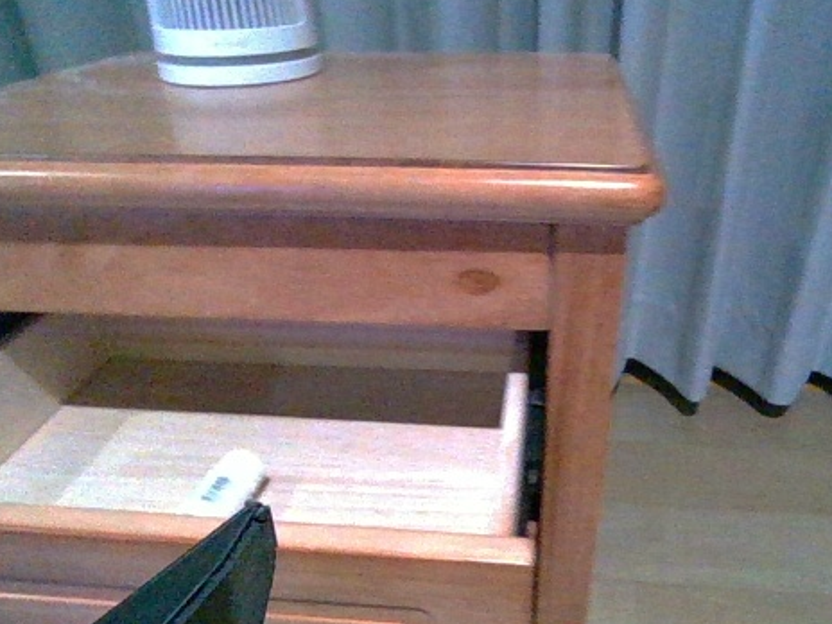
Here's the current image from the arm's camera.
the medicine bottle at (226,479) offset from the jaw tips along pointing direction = 271 mm
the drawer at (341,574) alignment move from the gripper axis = Left: 81 mm, then down: 170 mm
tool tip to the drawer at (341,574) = 243 mm
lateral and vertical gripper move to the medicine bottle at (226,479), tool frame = Left: 179 mm, then down: 209 mm
